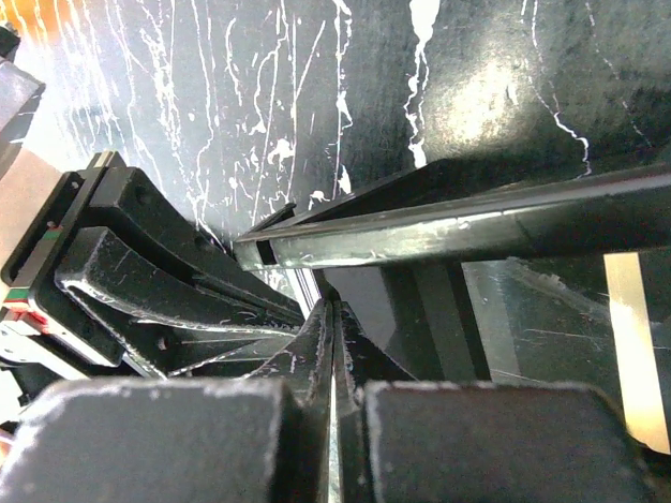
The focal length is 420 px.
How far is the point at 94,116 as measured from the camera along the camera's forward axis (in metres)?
0.357

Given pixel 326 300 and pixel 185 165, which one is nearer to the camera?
pixel 326 300

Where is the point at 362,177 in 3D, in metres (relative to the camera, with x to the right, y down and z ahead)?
(0.012, -0.032, 0.182)

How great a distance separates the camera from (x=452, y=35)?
0.439 feet

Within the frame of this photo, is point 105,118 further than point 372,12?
Yes

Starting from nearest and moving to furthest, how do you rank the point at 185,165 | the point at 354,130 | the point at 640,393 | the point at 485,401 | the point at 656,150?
the point at 485,401 < the point at 656,150 < the point at 640,393 < the point at 354,130 < the point at 185,165

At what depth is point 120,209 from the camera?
0.145 m

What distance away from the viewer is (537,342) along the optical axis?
0.150m

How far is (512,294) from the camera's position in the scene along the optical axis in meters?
0.150

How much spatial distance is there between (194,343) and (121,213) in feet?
0.227

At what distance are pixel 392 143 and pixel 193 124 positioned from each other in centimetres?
14.8

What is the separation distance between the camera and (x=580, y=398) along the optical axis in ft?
0.110

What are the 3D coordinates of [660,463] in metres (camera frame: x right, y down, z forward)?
(0.106, 0.069, 0.134)

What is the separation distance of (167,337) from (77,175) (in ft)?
0.243

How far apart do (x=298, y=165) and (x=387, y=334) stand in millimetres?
105

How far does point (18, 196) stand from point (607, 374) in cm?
20.2

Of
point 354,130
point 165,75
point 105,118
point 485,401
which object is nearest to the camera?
point 485,401

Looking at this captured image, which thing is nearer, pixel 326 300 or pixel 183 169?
pixel 326 300

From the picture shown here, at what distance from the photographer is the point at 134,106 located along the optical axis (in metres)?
0.302

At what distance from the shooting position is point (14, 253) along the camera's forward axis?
0.131 meters

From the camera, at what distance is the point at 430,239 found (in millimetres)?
72

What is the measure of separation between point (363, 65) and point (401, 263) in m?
0.108

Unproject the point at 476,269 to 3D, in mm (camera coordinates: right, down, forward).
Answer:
(53, 7, 157)
